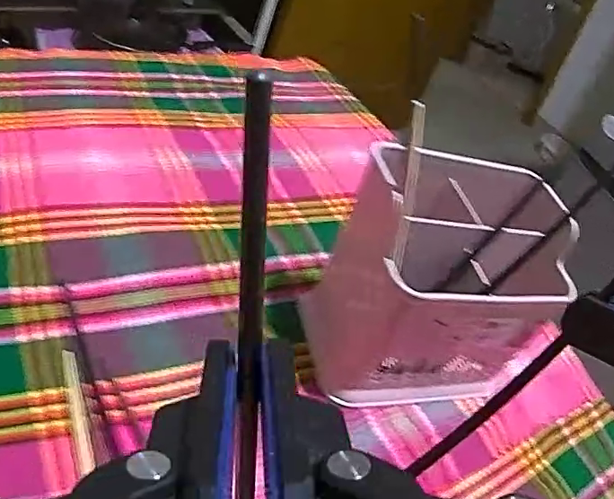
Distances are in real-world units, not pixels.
Q: dist point [179, 21] to point [281, 18]? Tell me briefly.
A: Around 0.33 m.
Q: dist point [267, 261] to point [462, 88]? Tell me briefly.
A: Around 2.89 m.
Q: dist point [432, 135] to point [59, 173]? Tell me briefly.
A: Around 2.13 m.
Q: Give the depth of point [267, 261] relative to the camera. Tell me briefly.
A: That's 0.42 m.
